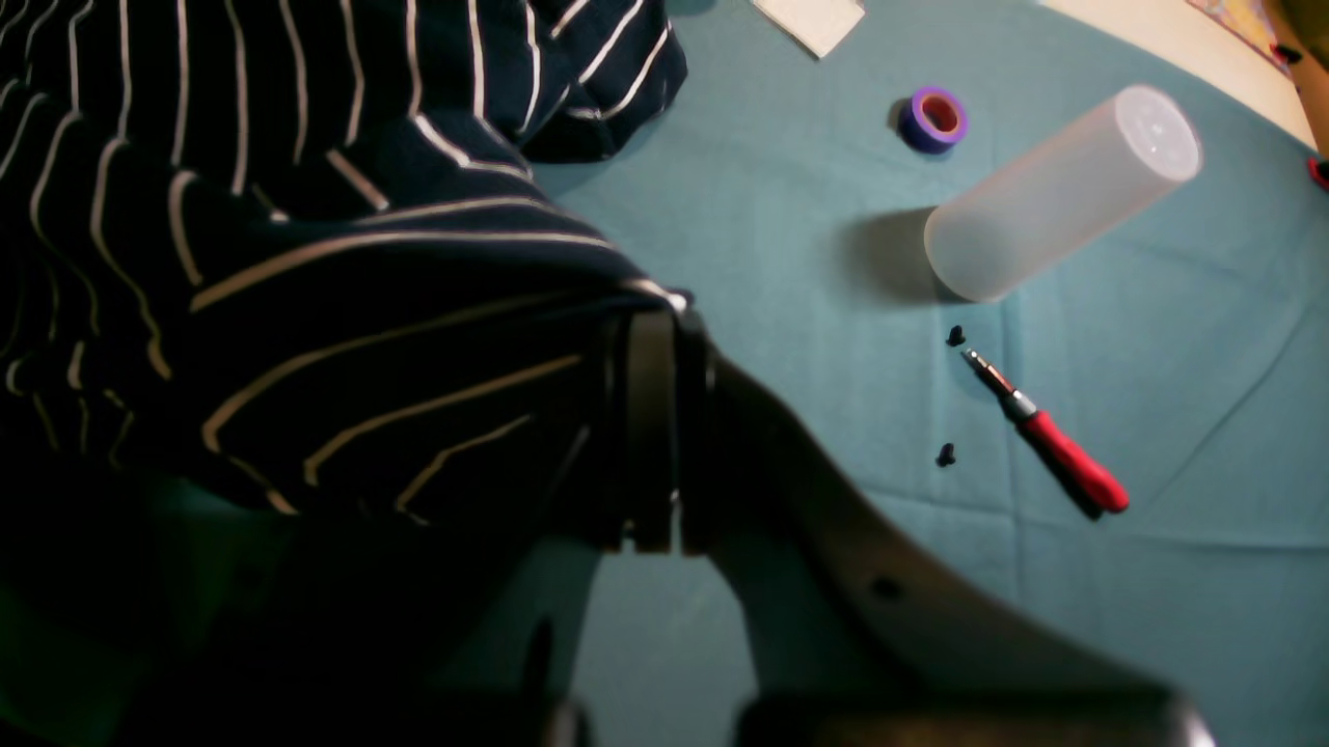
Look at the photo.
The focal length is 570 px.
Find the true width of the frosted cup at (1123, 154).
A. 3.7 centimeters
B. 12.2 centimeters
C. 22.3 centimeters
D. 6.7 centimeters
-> D
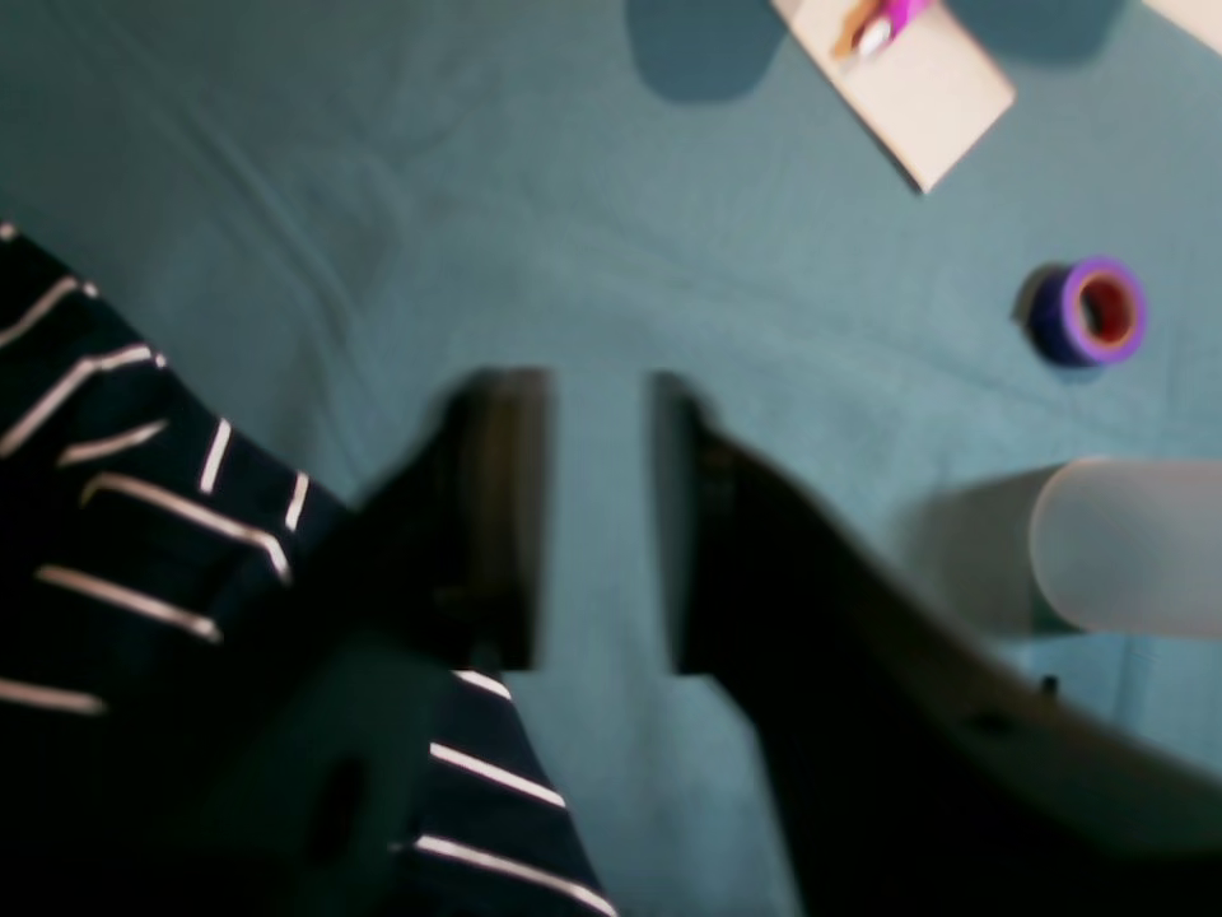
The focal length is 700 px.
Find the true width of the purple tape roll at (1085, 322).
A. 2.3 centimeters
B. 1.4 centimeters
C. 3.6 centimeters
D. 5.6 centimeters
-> D
